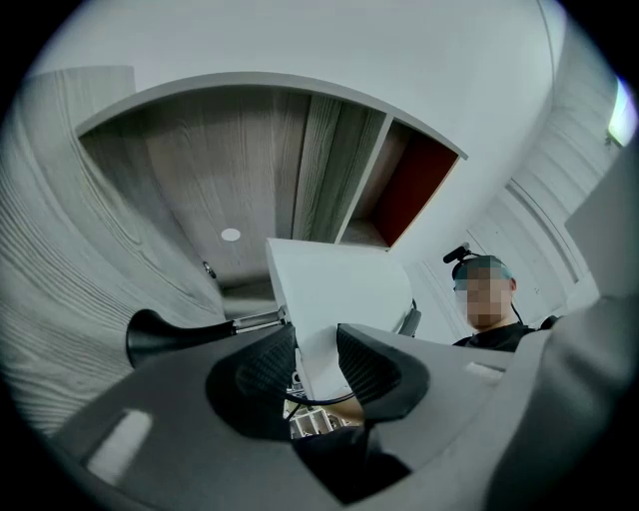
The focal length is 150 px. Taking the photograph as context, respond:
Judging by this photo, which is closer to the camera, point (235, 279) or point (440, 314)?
point (235, 279)

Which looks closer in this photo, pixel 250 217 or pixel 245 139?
pixel 245 139

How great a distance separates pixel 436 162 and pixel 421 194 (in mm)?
79

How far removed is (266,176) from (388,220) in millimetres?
342

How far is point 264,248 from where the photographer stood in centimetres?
43.6

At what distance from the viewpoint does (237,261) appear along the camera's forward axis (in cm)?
44.5

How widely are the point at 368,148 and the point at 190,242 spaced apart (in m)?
0.431

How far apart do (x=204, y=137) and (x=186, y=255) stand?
26.8cm

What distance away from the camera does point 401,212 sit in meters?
0.361

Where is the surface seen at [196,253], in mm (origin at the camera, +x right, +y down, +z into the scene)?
(-338, -2, 350)

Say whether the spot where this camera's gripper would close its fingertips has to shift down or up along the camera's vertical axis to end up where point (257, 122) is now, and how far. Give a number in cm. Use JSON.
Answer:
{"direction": "up", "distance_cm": 25.8}

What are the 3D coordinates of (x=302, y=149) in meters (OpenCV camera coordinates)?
(-0.030, -0.192, 0.243)

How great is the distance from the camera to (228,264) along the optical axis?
44.0 centimetres

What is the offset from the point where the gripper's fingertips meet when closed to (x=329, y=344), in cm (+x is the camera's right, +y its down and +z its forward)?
(0.1, 2.1, 0.2)

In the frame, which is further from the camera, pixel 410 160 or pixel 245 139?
pixel 410 160

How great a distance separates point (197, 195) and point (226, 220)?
0.285 ft

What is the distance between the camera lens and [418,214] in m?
0.319

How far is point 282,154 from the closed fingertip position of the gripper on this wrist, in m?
0.277

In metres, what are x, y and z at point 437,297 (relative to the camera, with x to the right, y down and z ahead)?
(1.574, 0.588, 1.649)

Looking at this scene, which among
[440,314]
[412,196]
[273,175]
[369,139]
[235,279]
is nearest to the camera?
[369,139]

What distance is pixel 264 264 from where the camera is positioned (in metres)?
0.504

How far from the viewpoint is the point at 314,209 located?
14.17 inches

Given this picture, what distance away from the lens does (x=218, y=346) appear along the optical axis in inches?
2.47

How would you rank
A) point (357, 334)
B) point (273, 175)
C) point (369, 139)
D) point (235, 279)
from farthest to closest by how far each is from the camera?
point (235, 279) > point (273, 175) > point (369, 139) > point (357, 334)

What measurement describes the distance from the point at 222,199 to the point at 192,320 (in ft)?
0.915

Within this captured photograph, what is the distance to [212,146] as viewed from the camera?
18.1cm

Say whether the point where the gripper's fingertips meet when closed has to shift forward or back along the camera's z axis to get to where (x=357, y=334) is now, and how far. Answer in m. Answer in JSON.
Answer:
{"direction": "back", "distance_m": 0.019}
